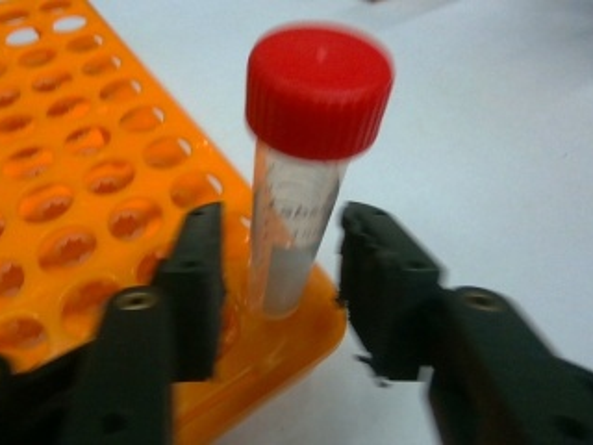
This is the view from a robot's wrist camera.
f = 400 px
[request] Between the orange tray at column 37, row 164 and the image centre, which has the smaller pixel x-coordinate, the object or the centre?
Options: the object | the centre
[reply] the object
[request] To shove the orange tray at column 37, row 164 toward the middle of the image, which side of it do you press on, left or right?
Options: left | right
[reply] left
